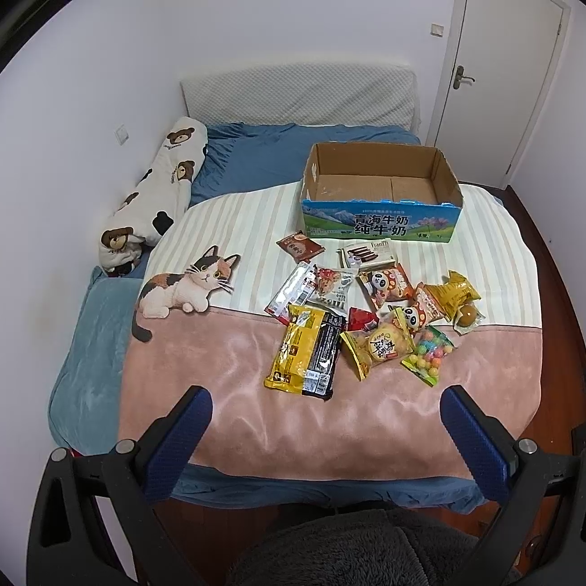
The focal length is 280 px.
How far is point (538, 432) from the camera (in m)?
0.98
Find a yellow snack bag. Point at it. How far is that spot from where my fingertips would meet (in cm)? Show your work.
Where the fingertips would meet: at (323, 374), depth ~ 13.1 cm
Yellow snack bag: at (304, 363), depth ~ 44.7 cm
Ahead = object depth - fingertip depth = 44.7 - 13.1 = 31.6 cm
Right of the fingertips ~ -3.1 cm
Down from the fingertips ~ 6.5 cm
Straight-line distance = sqrt(ahead**2 + right**2 + down**2) = sqrt(31.6**2 + (-3.1)**2 + 6.5**2) = 32.4 cm
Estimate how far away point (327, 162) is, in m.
0.68
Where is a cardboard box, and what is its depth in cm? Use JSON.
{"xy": [362, 190], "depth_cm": 66.7}
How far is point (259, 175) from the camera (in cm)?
126.8
